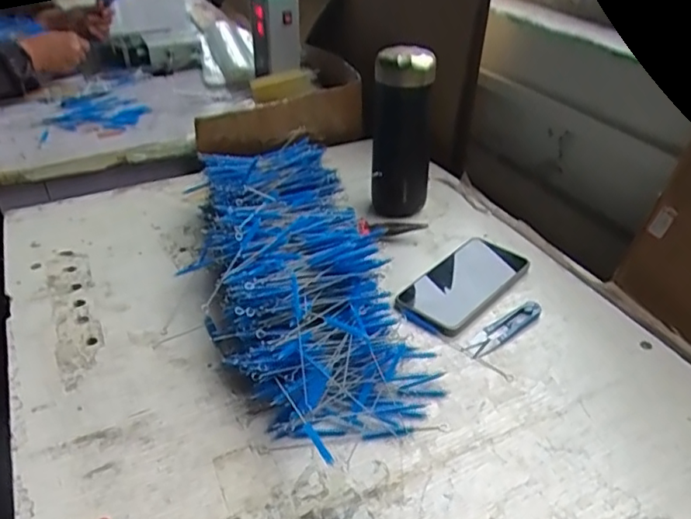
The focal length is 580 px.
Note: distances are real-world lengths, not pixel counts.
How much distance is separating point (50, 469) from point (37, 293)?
244mm

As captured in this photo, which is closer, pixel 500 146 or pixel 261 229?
pixel 261 229

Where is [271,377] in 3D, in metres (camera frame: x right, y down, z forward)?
(-0.062, 0.099, 0.493)

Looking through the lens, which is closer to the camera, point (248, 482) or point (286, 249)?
point (248, 482)

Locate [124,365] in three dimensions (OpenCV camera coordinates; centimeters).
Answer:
(-20.7, 10.0, 54.9)

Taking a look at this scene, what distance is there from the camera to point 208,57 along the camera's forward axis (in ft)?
4.336

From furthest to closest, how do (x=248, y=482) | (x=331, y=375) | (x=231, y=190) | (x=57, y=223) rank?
(x=57, y=223)
(x=231, y=190)
(x=331, y=375)
(x=248, y=482)

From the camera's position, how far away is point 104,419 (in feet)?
1.619

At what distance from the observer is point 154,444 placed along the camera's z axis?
47.5 cm

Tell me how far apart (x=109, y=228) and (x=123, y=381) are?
318 millimetres

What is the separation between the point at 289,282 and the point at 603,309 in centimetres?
34.4

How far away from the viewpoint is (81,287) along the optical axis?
64.6cm

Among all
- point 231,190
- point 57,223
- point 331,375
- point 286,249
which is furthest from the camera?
point 57,223

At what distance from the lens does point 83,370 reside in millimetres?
541

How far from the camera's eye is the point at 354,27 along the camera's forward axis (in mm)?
1190

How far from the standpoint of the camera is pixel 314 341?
0.508 metres

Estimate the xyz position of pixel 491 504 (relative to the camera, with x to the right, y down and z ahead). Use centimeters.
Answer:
(10.9, 18.2, 43.3)

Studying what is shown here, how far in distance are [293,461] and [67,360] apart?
250 millimetres

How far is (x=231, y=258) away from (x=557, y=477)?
0.357 m

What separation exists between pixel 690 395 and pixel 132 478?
1.574ft

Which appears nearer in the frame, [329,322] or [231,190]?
[329,322]

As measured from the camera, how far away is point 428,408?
0.503 meters

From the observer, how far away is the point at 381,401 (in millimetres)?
497
